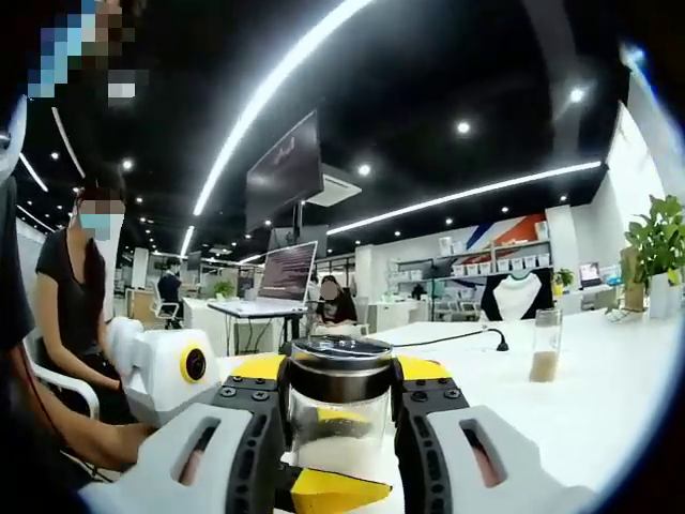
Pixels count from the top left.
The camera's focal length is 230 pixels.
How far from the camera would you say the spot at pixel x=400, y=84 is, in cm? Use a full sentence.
The spot at pixel x=400, y=84 appears at a camera distance of 174.0 cm.
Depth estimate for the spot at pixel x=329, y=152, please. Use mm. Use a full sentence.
The spot at pixel x=329, y=152 lies at roughly 2962 mm from the camera.
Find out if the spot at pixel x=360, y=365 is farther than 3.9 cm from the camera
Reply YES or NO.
YES
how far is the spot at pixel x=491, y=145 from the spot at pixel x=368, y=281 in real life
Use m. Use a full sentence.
The straight-line distance between the spot at pixel x=368, y=281 and the spot at pixel x=491, y=145 is 4.165 m.
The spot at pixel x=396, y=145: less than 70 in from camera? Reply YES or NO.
NO
